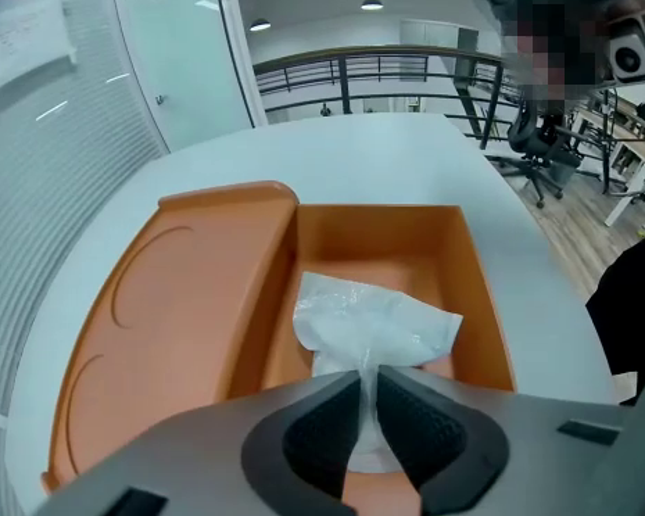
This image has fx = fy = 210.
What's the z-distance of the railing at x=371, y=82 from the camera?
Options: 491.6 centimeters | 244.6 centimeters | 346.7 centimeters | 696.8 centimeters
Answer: 244.6 centimeters
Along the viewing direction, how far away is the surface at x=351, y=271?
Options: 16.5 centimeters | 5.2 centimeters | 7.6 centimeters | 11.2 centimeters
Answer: 16.5 centimeters
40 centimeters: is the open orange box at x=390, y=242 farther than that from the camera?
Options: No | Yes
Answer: No
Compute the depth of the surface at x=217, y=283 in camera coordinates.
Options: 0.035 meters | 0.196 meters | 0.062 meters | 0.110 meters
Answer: 0.110 meters
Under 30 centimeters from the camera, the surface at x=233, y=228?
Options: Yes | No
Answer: Yes
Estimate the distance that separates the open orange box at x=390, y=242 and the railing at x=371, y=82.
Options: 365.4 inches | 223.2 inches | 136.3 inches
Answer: 136.3 inches
